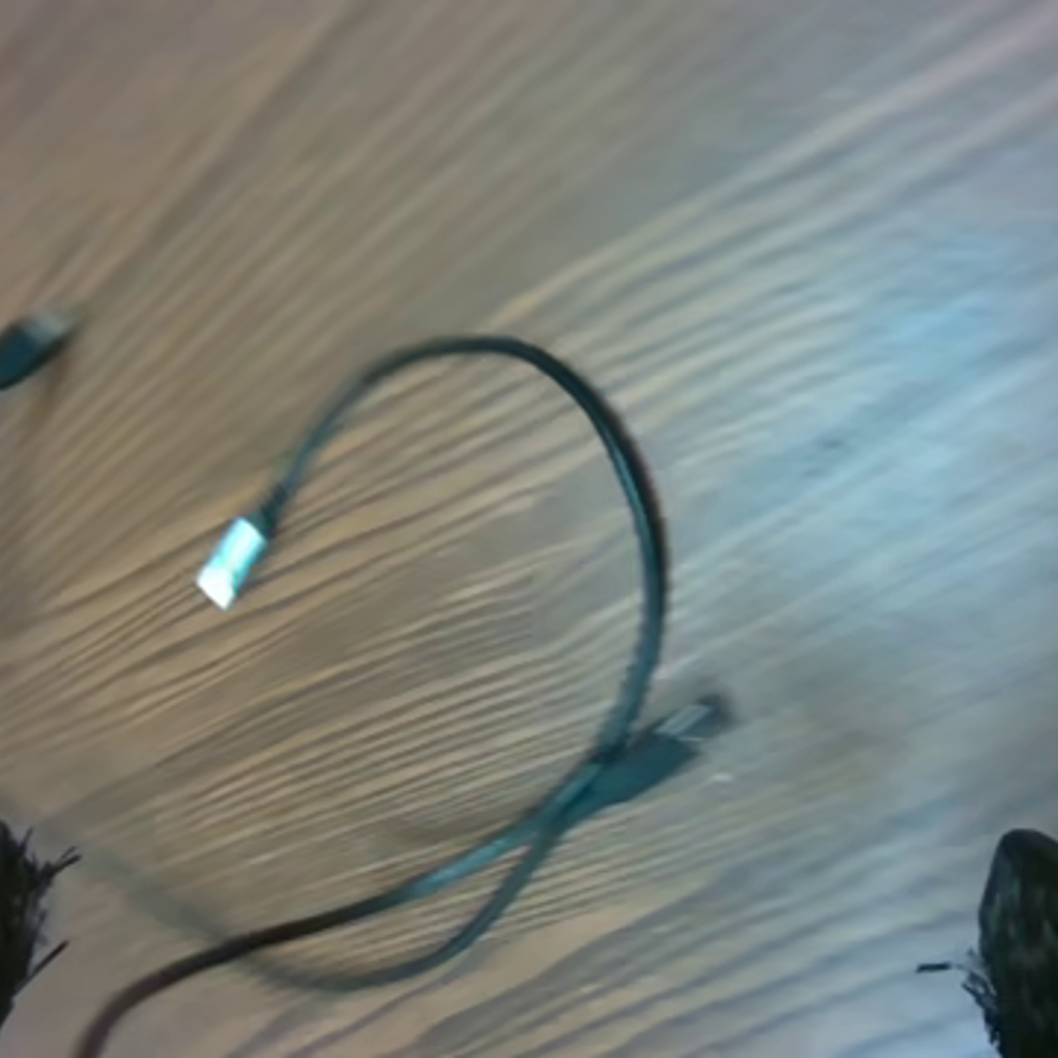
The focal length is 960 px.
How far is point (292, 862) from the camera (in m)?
0.303
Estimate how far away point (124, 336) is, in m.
0.341
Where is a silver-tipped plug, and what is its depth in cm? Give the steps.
Position in the image: (242, 545)
Edges: (210, 598), (255, 522)
Span in pixels = sqrt((255 - 210)^2 + (598 - 522)^2) = 88 px
Physical span ≈ 3.1 cm
Distance = focal length * physical span / span in pixels = 960 * 3.1 / 88 = 33.8 cm
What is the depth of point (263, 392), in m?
0.312
